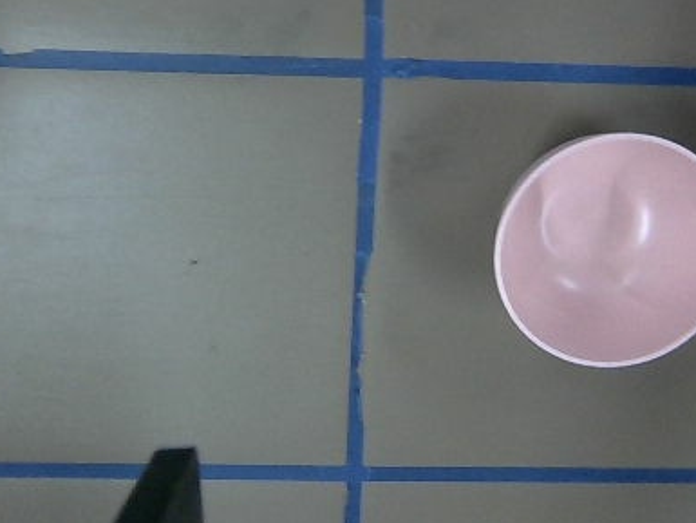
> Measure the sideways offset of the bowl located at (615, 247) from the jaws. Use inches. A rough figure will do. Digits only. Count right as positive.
4
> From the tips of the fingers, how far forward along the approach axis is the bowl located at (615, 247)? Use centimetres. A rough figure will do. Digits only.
30
